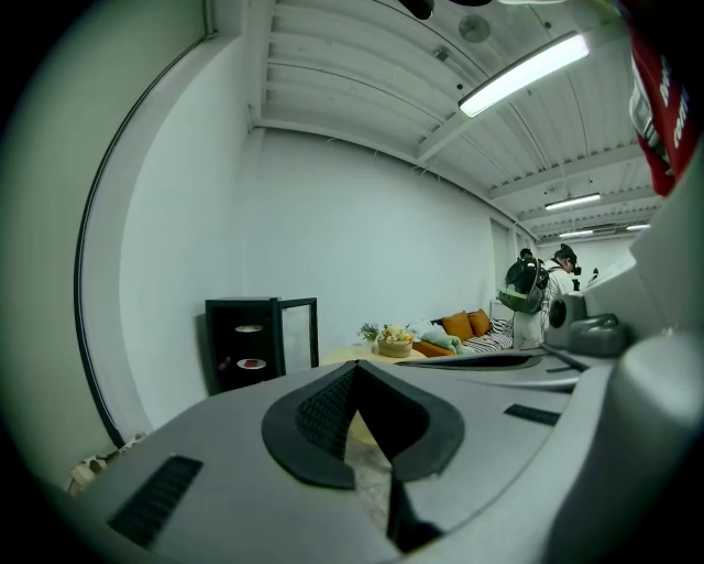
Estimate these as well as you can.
What is the distance between the camera and the point at (394, 203)? No need to be exact.
=> Approximately 1.8 metres
Between the point at (455, 291) and the point at (333, 323), what's closest to the camera?
=> The point at (333, 323)
Which object has the greater depth, the point at (493, 343) or the point at (246, 191)?
=> The point at (493, 343)
what depth is the point at (276, 151) at
No need to be exact.
=> Approximately 1.3 metres
What's the distance from my viewpoint to the point at (260, 183)? No need to be exact.
=> Approximately 1.3 metres
Measure how far the point at (276, 151) and the point at (394, 203) are from each other. No need to be exact.
=> Approximately 1.4 metres
Straight-line distance, the point at (333, 323) to the point at (260, 183)? No need to be exact.
=> Approximately 1.5 metres
